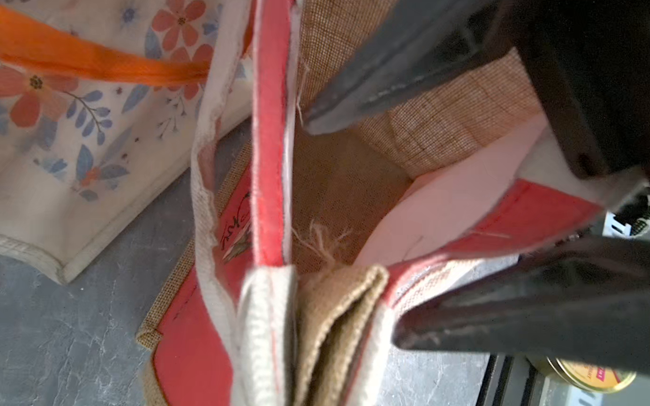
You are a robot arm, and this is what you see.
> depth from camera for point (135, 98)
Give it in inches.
Approx. 8.9 inches.
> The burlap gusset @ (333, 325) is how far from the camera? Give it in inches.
Approx. 3.2 inches.
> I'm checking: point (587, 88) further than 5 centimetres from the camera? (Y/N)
Y.
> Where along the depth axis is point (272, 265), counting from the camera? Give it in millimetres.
Approx. 78 millimetres.
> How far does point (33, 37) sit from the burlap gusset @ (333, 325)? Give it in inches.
Approx. 5.0 inches.
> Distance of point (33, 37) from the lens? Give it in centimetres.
Approx. 10.0 centimetres.
